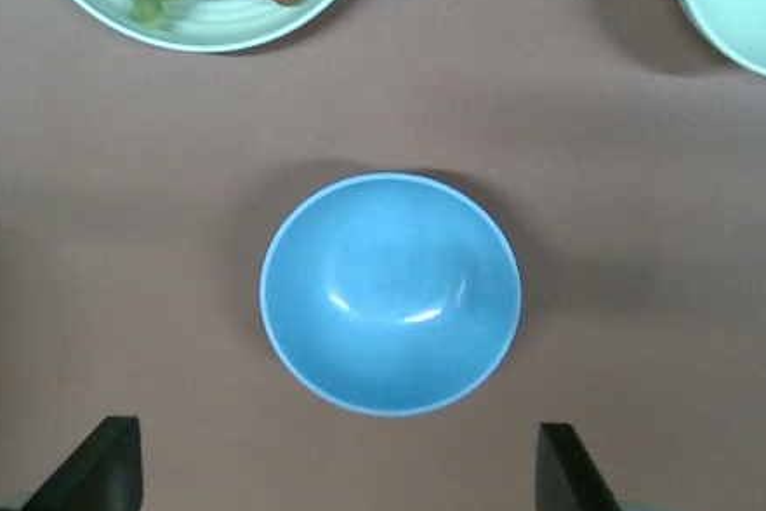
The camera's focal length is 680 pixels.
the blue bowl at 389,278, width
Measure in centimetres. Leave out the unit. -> 14
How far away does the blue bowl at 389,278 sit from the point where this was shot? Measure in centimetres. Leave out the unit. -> 40
